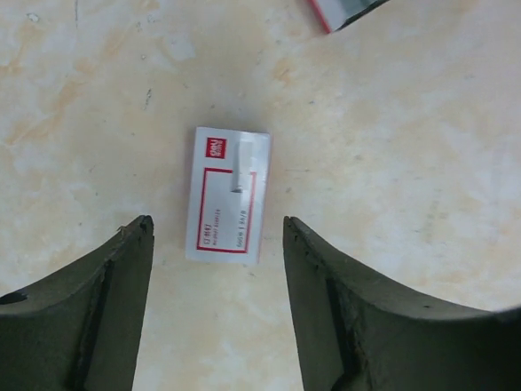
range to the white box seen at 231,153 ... 0.193m
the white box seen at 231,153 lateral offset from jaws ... right by 0.007m
